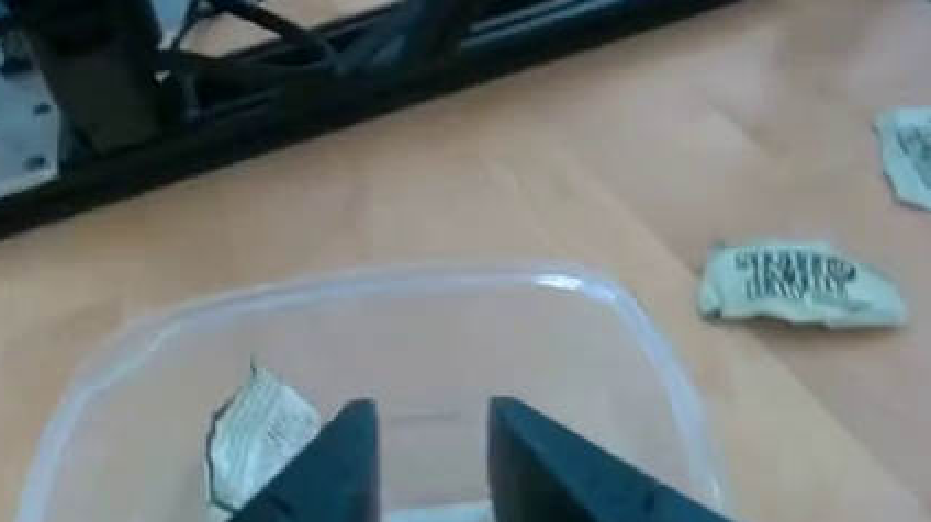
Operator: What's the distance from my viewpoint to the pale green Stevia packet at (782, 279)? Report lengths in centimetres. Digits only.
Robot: 21.2
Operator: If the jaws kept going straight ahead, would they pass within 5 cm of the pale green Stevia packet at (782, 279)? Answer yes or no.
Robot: No
